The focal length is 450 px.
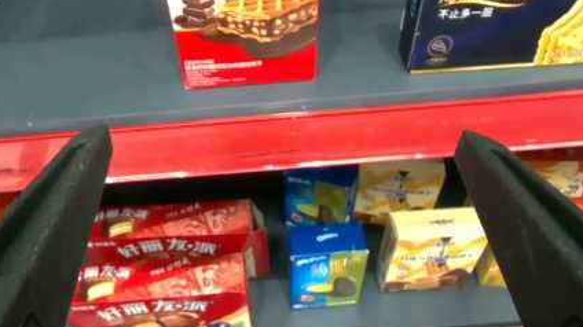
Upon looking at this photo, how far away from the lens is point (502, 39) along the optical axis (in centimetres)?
30.5

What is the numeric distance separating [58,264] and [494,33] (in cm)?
30.0

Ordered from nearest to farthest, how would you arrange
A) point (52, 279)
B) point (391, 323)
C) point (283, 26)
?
point (52, 279) < point (283, 26) < point (391, 323)

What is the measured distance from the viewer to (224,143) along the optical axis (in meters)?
0.29

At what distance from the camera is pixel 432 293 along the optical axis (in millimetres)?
608

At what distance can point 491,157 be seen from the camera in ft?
0.37

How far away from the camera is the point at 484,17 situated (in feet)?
0.96

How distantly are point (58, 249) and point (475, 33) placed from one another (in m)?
0.29

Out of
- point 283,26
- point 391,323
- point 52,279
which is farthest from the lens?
point 391,323

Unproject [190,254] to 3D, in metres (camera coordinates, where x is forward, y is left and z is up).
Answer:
(0.528, 0.120, -0.109)

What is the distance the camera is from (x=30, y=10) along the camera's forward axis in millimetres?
388

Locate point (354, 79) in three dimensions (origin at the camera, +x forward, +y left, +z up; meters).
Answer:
(0.312, -0.043, 0.058)

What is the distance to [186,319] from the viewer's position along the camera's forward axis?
0.52 m

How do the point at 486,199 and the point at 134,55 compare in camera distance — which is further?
the point at 134,55

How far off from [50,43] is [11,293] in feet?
1.12

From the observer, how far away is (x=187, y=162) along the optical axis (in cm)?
29.0

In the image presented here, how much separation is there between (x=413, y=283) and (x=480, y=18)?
1.275 ft

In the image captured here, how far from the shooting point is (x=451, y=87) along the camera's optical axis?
0.31 metres

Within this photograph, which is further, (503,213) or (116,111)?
(116,111)

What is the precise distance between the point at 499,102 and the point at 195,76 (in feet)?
0.67

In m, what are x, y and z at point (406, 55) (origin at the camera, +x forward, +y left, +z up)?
(0.314, -0.078, 0.074)

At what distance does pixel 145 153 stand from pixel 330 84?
13.2cm
